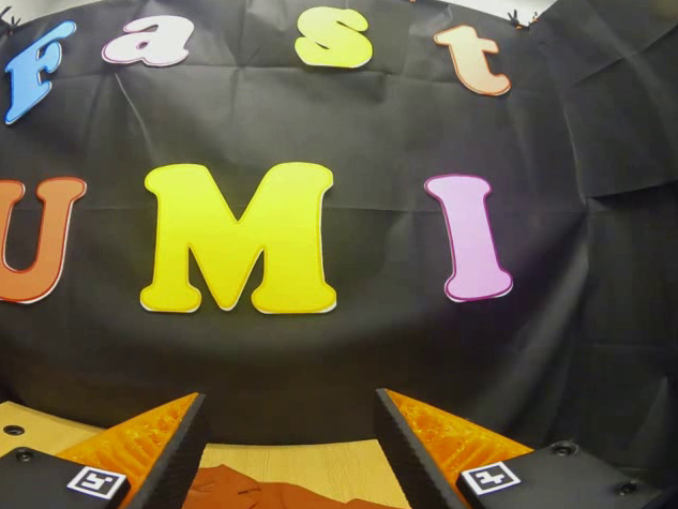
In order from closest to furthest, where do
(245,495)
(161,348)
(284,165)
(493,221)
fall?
(245,495) < (161,348) < (284,165) < (493,221)

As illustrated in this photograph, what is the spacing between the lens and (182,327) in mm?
545

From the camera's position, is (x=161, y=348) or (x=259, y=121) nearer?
(x=161, y=348)

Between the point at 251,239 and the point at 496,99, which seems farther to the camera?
the point at 496,99

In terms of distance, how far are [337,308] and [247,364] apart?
0.20 metres

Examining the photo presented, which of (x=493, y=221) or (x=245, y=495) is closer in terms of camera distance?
(x=245, y=495)

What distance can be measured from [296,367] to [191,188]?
422 mm

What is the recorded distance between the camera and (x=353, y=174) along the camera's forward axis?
0.65 m

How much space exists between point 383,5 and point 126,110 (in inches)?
32.05

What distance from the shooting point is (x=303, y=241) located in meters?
0.60

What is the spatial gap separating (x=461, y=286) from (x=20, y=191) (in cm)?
95.3

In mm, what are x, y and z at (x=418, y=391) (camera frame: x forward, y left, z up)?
(662, -176, -328)

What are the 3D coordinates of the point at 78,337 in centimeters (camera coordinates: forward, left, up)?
(49.5, 48.7, -18.7)

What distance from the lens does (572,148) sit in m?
0.77

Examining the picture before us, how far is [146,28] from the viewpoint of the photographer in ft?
1.98

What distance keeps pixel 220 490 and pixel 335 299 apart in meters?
0.44

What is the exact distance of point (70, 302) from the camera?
1.625 feet

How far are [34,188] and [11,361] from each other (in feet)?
1.44

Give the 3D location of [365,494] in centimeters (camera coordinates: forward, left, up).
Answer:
(45.1, -6.6, -46.6)

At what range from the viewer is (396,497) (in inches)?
17.19

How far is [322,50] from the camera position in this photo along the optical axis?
70.6 cm

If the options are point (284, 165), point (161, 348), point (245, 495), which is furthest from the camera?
point (284, 165)

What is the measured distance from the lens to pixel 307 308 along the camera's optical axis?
0.59 metres
